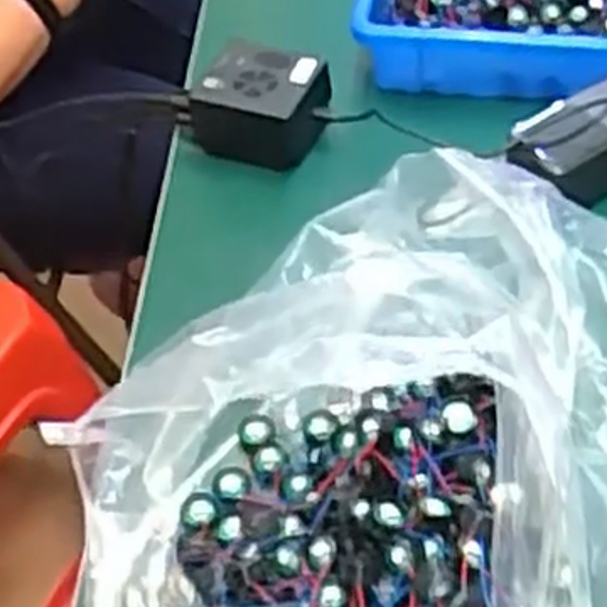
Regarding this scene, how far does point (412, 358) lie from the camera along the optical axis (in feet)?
1.54

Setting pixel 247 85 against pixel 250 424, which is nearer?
pixel 250 424

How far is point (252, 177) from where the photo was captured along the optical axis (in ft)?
2.76

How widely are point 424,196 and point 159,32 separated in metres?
0.67

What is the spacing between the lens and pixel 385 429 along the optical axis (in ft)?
1.94

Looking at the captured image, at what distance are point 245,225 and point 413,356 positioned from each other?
0.41m

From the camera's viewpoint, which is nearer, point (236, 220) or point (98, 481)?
point (98, 481)

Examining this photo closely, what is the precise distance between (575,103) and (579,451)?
0.25m

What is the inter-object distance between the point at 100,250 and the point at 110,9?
31.0 cm

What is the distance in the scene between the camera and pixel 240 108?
827 millimetres

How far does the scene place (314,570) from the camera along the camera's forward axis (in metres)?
0.56

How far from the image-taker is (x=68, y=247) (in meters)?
1.22

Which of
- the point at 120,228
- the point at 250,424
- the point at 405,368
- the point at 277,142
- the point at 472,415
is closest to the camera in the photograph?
the point at 405,368

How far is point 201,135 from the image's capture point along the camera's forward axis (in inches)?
33.14

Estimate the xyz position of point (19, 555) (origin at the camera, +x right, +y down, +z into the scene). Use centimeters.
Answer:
(-40.0, 35.9, 170.2)

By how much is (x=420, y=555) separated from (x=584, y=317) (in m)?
0.20

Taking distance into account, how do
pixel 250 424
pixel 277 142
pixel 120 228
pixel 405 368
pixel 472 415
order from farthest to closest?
1. pixel 120 228
2. pixel 277 142
3. pixel 250 424
4. pixel 472 415
5. pixel 405 368

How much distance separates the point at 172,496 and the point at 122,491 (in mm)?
37

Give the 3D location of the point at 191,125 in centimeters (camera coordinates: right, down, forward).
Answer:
(-7.8, -12.6, 84.1)

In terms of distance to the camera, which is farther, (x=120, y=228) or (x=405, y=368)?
(x=120, y=228)

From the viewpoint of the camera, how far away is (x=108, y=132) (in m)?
0.93

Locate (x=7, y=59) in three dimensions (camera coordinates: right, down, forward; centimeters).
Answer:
(-26.6, -22.2, 109.9)

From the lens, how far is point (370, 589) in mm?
545
